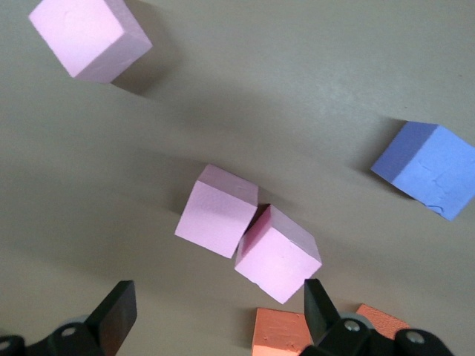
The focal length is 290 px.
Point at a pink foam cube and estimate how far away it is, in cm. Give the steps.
Position in the image: (221, 205)
Opposite edges: (189, 198), (248, 224)
Span in pixels = √((248 - 189)² + (224 - 198)²) = 64 px
Actual span ≈ 5.8 cm
Depth = focal length × actual span / span in pixels = 290 × 5.8 / 64 = 26.3 cm
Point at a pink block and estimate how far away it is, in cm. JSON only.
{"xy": [277, 252], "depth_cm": 26.9}
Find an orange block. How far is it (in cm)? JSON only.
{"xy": [280, 331], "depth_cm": 32.2}
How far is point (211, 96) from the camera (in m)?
0.30
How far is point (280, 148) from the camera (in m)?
0.30
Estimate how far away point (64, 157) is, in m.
0.33
